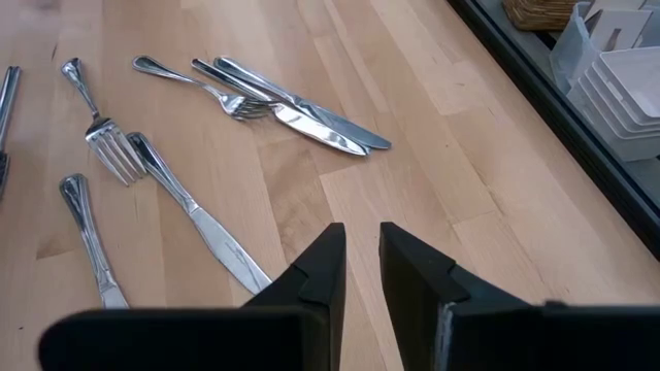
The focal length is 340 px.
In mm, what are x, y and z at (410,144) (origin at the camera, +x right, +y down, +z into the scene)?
(79, -37, 326)

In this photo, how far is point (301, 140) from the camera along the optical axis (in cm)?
32.5

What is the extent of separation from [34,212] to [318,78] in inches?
11.34

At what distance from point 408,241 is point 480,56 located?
1.234 feet

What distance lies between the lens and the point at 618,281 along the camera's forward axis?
263 mm

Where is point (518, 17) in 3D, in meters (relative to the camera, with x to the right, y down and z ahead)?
(0.932, -0.816, 1.641)

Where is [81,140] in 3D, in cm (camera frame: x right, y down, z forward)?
(-23.7, -4.0, 32.0)

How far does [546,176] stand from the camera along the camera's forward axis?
0.310 metres

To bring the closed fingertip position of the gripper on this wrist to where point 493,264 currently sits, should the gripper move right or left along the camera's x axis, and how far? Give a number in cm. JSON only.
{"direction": "right", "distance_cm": 12.2}

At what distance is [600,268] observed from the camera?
0.880 ft

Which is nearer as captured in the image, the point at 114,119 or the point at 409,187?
the point at 409,187

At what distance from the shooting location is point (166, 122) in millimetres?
333

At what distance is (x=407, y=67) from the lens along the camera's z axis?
379mm

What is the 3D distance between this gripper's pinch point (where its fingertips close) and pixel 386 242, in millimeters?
18

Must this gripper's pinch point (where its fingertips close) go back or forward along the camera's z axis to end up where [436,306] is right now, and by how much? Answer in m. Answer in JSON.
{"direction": "back", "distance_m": 0.048}

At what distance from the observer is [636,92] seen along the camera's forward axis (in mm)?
1117

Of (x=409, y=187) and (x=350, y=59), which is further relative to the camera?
(x=350, y=59)

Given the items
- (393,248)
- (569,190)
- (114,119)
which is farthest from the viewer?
(114,119)

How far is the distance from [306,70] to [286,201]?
0.532ft

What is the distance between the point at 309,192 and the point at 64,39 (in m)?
0.353

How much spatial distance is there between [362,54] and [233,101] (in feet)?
0.518

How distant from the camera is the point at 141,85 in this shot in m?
0.357

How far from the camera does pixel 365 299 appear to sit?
0.254 metres

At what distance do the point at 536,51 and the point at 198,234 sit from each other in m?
1.879

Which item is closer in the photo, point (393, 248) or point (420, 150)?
point (393, 248)

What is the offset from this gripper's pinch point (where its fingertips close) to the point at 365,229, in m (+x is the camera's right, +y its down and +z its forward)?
(0.020, 0.021, 0.172)

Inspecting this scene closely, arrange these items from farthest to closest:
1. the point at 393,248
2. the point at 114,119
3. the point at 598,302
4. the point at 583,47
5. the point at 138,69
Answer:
the point at 583,47, the point at 138,69, the point at 114,119, the point at 598,302, the point at 393,248
